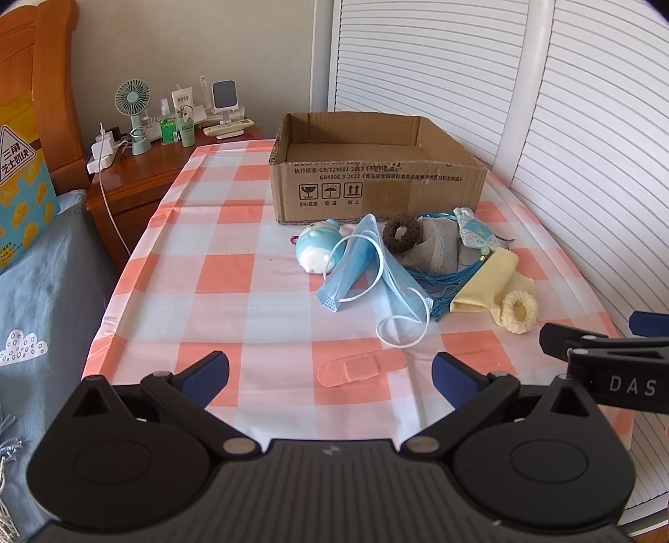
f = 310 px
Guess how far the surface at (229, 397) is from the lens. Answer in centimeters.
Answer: 20.8 centimeters
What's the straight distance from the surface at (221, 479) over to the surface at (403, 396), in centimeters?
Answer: 18.7 centimeters
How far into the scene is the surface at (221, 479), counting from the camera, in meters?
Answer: 0.048 meters
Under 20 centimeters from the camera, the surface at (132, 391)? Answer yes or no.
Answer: yes
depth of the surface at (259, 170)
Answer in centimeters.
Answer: 46.1 centimeters
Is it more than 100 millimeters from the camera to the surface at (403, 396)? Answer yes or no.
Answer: yes
